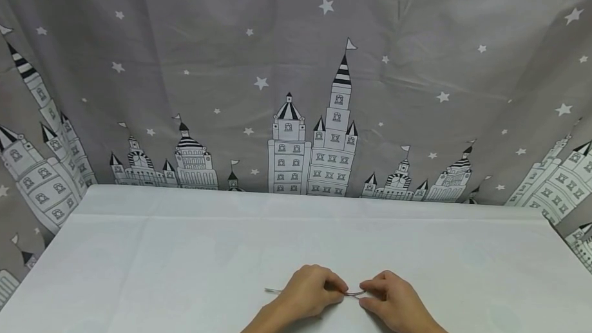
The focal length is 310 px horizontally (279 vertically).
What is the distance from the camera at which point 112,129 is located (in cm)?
64.9

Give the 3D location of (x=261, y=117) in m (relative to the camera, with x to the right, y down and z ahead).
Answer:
(-0.069, -0.110, 0.633)

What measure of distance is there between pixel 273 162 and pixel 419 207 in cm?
34.0

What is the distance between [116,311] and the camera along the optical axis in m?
0.47

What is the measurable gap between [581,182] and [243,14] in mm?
760

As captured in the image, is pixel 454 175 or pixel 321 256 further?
pixel 454 175

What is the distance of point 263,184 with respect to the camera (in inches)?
28.94

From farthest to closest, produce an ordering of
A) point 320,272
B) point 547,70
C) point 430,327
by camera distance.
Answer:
point 547,70 → point 320,272 → point 430,327

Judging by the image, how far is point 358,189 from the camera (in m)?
0.74

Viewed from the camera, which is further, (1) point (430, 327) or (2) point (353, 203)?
(2) point (353, 203)

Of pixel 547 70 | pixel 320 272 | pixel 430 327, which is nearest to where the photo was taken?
pixel 430 327

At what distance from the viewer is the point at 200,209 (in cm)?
64.2

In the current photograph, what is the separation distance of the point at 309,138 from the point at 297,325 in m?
0.39

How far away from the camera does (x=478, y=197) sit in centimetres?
74.0

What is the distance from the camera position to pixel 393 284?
0.46 m

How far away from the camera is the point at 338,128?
647mm

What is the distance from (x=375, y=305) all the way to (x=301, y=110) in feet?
1.35

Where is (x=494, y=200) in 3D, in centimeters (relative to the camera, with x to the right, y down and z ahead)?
(47.5, 9.0, 73.1)

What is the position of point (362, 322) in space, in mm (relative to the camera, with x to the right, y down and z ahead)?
(105, 273, 480)

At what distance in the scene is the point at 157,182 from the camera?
0.73 meters

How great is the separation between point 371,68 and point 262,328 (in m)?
0.50

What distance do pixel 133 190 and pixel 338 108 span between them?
0.48 meters

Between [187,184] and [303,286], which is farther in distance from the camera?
[187,184]
